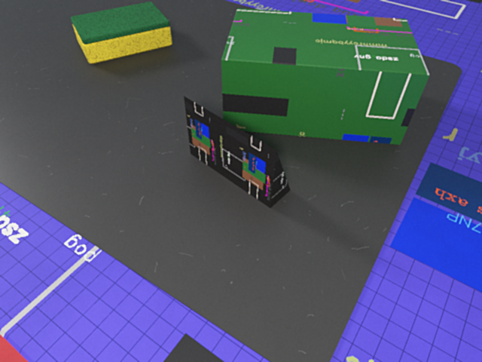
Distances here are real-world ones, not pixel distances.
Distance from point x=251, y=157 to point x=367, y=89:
0.107 m
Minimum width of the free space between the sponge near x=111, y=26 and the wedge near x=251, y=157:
0.166 m
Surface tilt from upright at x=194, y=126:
0 degrees
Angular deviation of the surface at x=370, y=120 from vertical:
0 degrees
